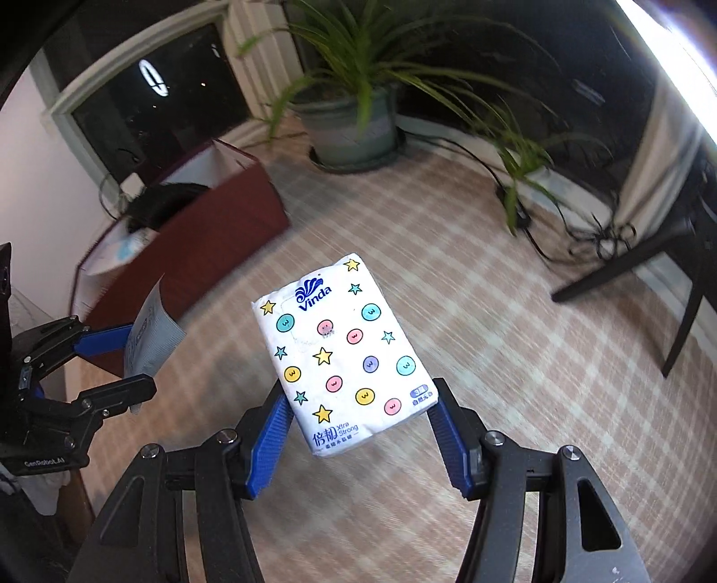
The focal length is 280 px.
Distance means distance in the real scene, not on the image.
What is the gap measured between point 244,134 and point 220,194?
43.6 centimetres

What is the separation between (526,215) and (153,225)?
42.4 cm

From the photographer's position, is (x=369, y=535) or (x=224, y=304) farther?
(x=224, y=304)

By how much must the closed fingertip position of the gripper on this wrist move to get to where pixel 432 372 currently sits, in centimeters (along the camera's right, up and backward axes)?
(5.8, -1.5, -8.3)

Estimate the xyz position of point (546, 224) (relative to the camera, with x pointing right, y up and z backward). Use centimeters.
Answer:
(22.3, 10.0, -26.5)

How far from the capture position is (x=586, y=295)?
0.700 feet

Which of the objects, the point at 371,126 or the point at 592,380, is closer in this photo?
the point at 592,380

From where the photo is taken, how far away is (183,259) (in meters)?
0.247

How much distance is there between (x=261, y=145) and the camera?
477mm

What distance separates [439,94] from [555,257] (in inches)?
8.33

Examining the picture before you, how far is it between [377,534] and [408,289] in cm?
21.2

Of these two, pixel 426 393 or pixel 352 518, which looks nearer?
pixel 426 393

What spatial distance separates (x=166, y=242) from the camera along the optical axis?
0.221 metres

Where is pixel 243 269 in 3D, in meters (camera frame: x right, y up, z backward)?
(-0.135, 0.045, -0.302)

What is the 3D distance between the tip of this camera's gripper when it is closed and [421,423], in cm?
9.5

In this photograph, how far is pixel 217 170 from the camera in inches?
14.35

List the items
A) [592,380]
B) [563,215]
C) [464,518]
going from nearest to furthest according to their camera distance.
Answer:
[464,518], [592,380], [563,215]

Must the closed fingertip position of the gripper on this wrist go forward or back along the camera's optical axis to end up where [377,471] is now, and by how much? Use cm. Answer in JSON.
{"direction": "forward", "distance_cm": 5.2}

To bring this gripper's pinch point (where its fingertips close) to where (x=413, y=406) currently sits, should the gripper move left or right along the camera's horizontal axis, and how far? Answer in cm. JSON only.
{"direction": "right", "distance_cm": 1.8}

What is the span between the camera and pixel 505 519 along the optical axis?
0.139 feet

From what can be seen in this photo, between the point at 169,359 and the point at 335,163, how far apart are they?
334 mm

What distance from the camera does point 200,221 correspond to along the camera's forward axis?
0.236 meters

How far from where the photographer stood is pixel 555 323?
209 mm

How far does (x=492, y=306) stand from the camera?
0.753ft

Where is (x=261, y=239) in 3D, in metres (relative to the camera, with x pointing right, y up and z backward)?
(-0.115, 0.081, -0.305)

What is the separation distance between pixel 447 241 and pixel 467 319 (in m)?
0.091

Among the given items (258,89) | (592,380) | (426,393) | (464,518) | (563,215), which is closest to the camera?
(426,393)
